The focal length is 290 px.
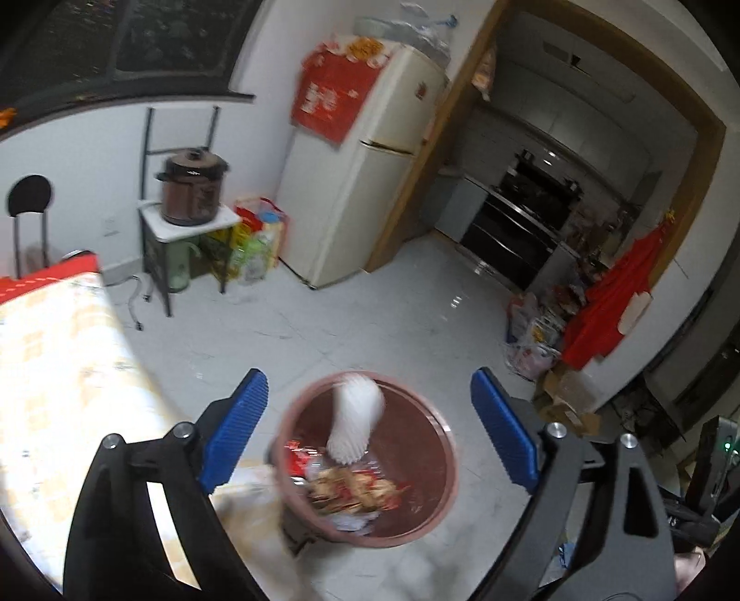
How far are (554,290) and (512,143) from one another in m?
1.735

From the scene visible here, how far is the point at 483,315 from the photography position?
7.082 ft

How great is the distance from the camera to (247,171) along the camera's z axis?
137.5 cm

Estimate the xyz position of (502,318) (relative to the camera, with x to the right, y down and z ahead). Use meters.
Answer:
(1.140, 0.191, 2.263)

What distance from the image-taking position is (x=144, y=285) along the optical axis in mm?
1112

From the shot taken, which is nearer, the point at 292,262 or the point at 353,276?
the point at 292,262

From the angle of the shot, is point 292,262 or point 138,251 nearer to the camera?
point 138,251

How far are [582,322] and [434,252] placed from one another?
5.274 ft

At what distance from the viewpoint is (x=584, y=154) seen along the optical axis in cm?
202.1

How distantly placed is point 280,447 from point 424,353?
4.473 ft

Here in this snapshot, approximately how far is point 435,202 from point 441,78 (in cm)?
146.4

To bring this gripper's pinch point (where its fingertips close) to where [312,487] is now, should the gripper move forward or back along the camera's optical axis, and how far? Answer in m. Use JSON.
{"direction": "forward", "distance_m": 0.163}

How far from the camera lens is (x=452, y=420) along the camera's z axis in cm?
126.3

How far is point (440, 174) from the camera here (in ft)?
6.664

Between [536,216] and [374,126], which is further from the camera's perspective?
[536,216]

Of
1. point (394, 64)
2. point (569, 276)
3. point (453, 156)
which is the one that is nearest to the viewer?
point (394, 64)

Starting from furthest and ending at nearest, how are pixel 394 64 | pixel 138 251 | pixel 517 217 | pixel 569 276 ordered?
pixel 517 217 > pixel 569 276 > pixel 138 251 > pixel 394 64

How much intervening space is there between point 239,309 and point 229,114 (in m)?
0.969

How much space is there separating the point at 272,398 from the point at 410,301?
116.2 centimetres

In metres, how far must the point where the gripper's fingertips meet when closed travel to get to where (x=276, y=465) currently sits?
0.226

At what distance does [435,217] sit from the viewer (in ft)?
9.331

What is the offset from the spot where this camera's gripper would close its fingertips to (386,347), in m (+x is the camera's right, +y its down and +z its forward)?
(0.088, 0.235, 1.355)

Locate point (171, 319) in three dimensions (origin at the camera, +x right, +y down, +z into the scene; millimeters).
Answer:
(-898, 105, 1060)

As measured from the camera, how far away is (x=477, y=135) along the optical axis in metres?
2.793

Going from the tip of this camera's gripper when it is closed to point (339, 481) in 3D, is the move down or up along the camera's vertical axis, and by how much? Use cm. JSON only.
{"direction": "down", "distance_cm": 19.8}

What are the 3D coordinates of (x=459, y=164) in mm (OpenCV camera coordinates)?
(1070, -1579, 3048)

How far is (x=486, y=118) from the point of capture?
2.646m
